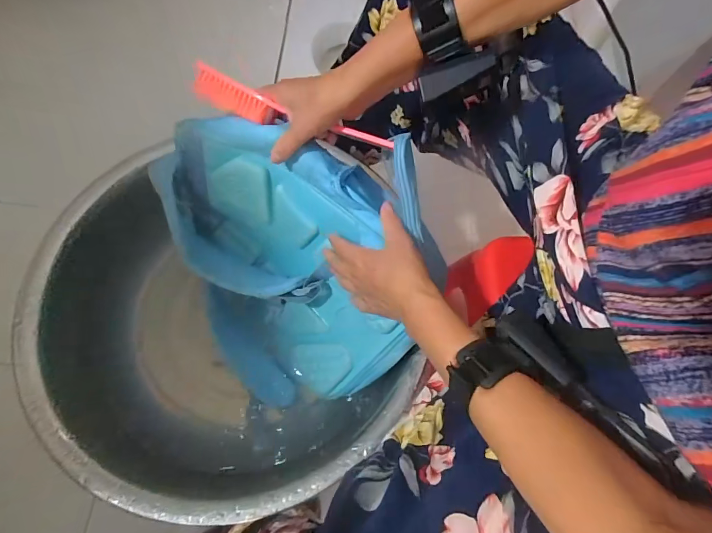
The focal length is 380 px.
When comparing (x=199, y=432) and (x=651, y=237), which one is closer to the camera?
(x=651, y=237)

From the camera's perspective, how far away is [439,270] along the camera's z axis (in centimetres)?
48.6

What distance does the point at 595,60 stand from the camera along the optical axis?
1.289ft

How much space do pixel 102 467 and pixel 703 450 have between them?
59.5 cm

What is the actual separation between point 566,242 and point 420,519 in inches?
9.53

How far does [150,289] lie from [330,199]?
42.5cm

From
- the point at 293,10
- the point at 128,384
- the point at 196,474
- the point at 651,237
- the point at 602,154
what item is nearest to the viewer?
the point at 651,237

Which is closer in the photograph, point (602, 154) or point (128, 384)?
point (602, 154)

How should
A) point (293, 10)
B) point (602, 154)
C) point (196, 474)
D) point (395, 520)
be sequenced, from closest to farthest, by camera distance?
1. point (395, 520)
2. point (602, 154)
3. point (196, 474)
4. point (293, 10)

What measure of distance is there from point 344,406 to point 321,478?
0.132 meters

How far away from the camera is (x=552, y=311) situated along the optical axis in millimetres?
366

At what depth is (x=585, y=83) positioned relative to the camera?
0.388m

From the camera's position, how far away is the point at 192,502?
459 mm

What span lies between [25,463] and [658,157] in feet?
3.129

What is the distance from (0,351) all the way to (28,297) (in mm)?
233

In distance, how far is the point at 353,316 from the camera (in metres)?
0.534

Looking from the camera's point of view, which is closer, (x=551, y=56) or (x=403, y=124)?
(x=551, y=56)

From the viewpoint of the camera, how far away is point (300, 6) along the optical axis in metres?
1.032

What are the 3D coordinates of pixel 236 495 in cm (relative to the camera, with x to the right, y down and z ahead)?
(-14.7, 28.4, 47.3)

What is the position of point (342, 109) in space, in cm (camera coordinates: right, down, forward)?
(-1.3, -15.4, 37.6)

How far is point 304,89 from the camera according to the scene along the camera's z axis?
1.270 ft

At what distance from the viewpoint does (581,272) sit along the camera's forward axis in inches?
12.07

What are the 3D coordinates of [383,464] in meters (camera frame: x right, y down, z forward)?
(0.024, 0.171, 0.329)
